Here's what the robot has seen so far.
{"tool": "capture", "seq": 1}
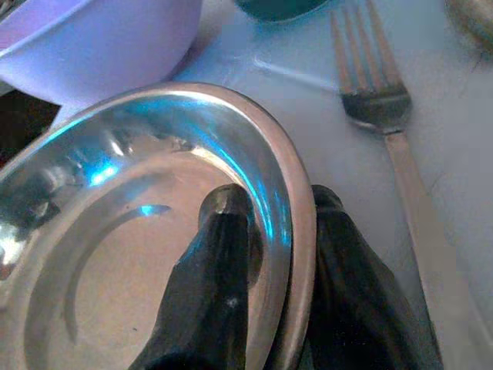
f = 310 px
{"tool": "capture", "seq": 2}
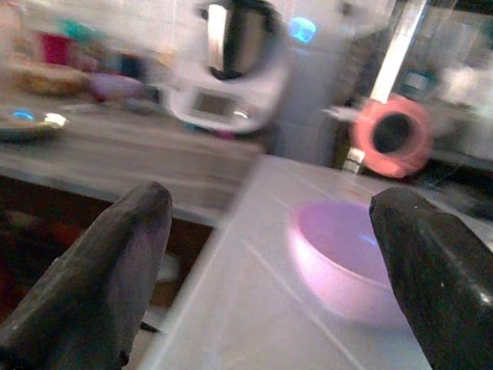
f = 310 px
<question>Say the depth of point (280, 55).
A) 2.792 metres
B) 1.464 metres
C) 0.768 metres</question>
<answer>C</answer>
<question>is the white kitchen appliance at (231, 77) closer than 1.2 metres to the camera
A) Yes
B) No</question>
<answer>A</answer>
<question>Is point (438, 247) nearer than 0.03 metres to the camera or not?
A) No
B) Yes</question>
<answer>A</answer>
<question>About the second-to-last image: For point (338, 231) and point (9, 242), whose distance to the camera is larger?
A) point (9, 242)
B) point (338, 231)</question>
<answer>A</answer>
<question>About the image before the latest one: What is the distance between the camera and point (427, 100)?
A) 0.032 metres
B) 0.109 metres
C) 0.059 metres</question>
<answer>B</answer>
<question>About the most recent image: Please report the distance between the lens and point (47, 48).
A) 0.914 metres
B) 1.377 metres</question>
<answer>A</answer>
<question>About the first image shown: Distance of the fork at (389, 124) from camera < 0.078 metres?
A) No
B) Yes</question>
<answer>A</answer>
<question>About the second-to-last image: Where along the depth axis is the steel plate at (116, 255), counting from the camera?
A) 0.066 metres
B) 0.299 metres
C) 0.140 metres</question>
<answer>C</answer>
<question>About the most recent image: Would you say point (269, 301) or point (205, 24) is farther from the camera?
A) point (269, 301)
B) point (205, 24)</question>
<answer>B</answer>
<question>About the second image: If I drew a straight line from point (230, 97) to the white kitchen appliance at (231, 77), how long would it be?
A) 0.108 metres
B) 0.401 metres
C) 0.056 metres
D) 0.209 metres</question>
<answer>C</answer>
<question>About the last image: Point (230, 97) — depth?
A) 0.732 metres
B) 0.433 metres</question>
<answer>A</answer>
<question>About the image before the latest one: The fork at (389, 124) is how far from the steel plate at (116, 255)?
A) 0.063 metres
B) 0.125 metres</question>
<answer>B</answer>
